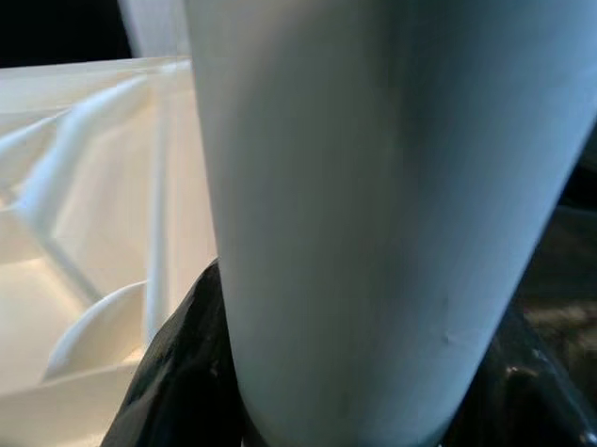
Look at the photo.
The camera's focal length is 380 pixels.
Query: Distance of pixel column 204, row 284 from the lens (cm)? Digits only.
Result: 7
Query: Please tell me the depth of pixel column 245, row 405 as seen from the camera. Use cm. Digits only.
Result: 6
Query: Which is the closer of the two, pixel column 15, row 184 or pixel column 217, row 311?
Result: pixel column 217, row 311
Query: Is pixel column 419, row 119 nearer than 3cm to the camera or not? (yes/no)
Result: no
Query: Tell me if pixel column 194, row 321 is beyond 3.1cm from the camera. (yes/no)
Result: yes
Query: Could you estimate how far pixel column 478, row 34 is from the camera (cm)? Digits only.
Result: 4
